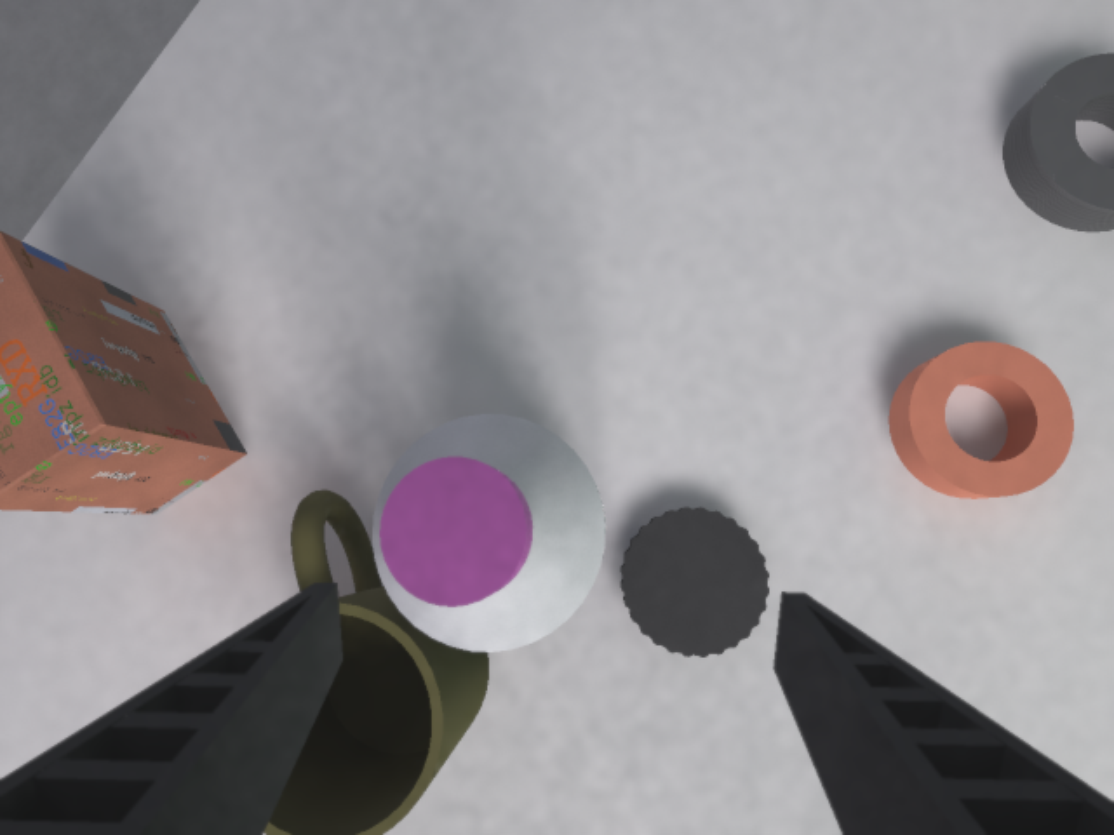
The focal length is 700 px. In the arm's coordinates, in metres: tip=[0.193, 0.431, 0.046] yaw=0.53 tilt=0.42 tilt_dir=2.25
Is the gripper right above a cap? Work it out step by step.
Cap: at (695, 581)
Going straight down, the gripper lands at: (577, 587)
Gap right in the image ≈ 0.039 m
Gap up in the image ≈ -0.004 m
Image right, in the arm's axes = (cos(yaw), sin(yaw)) = (cos(0.53), sin(0.53)) = (0.863, 0.506)
Image up, in the arm's axes = (-sin(yaw), cos(yaw)) = (-0.506, 0.863)
Move = gap right × image right + gap up × image up = 0.039 × (0.863, 0.506) + (-0.004) × (-0.506, 0.863) = (0.036, 0.016) m
Goal = tip + move = (0.193, 0.431) + (0.036, 0.016) = (0.229, 0.447) m
Length of the move = √(0.036² + 0.016²) = 0.039 m
Lined up (within 0.02 m)? 0.039 ≥ 0.02, so no
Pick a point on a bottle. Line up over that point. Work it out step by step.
Bottle: at (488, 531)
Going straight down, the gripper lands at: (577, 587)
Gap right in the image ≈ -0.017 m
Gap up in the image ≈ 0.013 m
Image right, in the arm's axes = (cos(yaw), sin(yaw)) = (cos(0.53), sin(0.53)) = (0.863, 0.506)
Image up, in the arm's axes = (-sin(yaw), cos(yaw)) = (-0.506, 0.863)
Move = gap right × image right + gap up × image up = -0.017 × (0.863, 0.506) + 0.013 × (-0.506, 0.863) = (-0.021, 0.003) m
Goal = tip + move = (0.193, 0.431) + (-0.021, 0.003) = (0.172, 0.434) m
Length of the move = √((-0.021)² + 0.003²) = 0.021 m
Lined up already (within 0.02 m)? 0.021 ≥ 0.02, so no
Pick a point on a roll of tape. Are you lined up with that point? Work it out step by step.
Roll of tape: at (1020, 404)
Going straight down, the gripper lands at: (577, 587)
Gap right in the image ≈ 0.159 m
Gap up in the image ≈ 0.062 m
Image right, in the arm's axes = (cos(yaw), sin(yaw)) = (cos(0.53), sin(0.53)) = (0.863, 0.506)
Image up, in the arm's axes = (-sin(yaw), cos(yaw)) = (-0.506, 0.863)
Move = gap right × image right + gap up × image up = 0.159 × (0.863, 0.506) + 0.062 × (-0.506, 0.863) = (0.106, 0.134) m
Goal = tip + move = (0.193, 0.431) + (0.106, 0.134) = (0.299, 0.565) m
Length of the move = √(0.106² + 0.134²) = 0.171 m
Lined up (within 0.02 m)? 0.171 ≥ 0.02, so no
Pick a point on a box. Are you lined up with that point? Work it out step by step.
Box: at (98, 395)
Going straight down, the gripper lands at: (577, 587)
Gap right in the image ≈ -0.148 m
Gap up in the image ≈ 0.052 m
Image right, in the arm's axes = (cos(yaw), sin(yaw)) = (cos(0.53), sin(0.53)) = (0.863, 0.506)
Image up, in the arm's axes = (-sin(yaw), cos(yaw)) = (-0.506, 0.863)
Move = gap right × image right + gap up × image up = -0.148 × (0.863, 0.506) + 0.052 × (-0.506, 0.863) = (-0.154, -0.030) m
Goal = tip + move = (0.193, 0.431) + (-0.154, -0.030) = (0.039, 0.401) m
Length of the move = √((-0.154)² + (-0.030)²) = 0.157 m
Lined up (within 0.02 m)? 0.157 ≥ 0.02, so no
